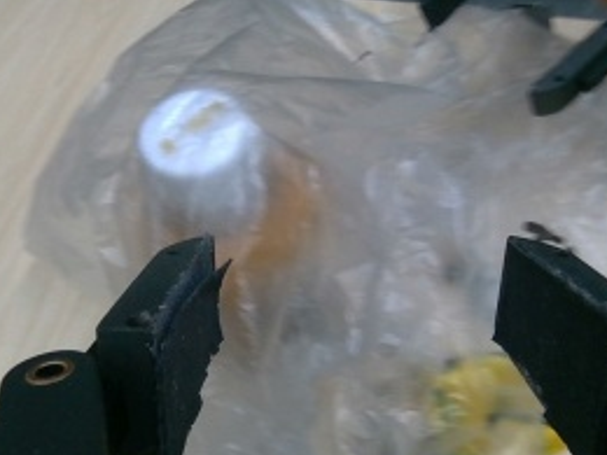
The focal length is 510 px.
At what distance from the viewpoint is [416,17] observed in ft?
1.274

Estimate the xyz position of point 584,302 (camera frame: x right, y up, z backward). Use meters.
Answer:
(0.042, -0.011, -0.074)

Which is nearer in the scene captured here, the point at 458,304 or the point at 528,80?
the point at 458,304

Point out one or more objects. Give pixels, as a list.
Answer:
- clear plastic bag [381, 171]

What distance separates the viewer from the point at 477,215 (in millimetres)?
253

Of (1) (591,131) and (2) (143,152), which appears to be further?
(1) (591,131)

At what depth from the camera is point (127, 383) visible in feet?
0.226

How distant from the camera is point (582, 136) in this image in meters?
0.271

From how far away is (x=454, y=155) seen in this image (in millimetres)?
267

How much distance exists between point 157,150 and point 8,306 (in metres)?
0.226

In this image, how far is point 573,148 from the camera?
0.874ft

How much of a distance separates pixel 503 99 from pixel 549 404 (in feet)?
0.784

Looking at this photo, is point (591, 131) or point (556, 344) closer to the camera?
point (556, 344)

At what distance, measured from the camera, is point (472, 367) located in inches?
8.94

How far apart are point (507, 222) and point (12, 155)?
12.85 inches

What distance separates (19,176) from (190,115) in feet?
0.887

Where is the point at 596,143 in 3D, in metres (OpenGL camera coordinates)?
(0.157, 0.045, -0.268)

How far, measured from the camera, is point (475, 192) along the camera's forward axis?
10.15 inches
